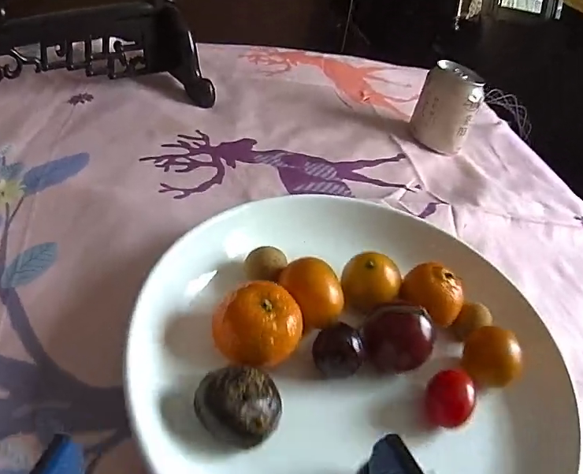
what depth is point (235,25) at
approximately 108.3 centimeters
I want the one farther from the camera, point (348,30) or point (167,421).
point (348,30)
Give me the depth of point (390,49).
approximately 116.0 centimeters
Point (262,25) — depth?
approximately 109.7 centimeters
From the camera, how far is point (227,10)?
approximately 105.8 centimeters
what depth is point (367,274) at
approximately 27.2 centimeters
